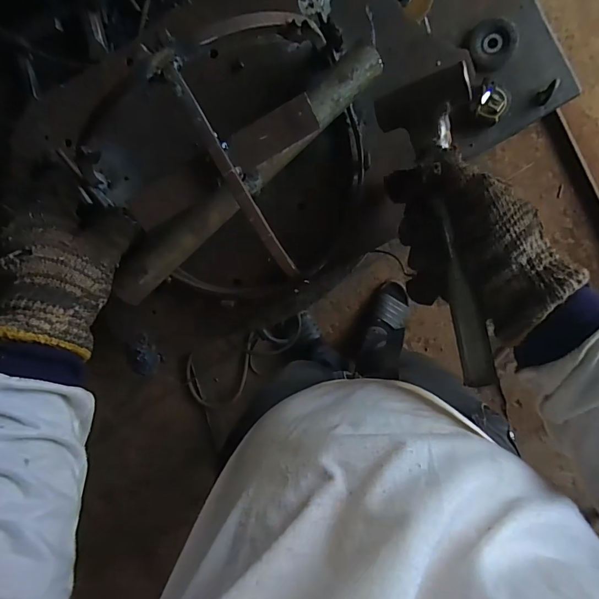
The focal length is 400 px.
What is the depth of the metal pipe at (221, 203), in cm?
33.4
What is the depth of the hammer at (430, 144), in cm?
31.2
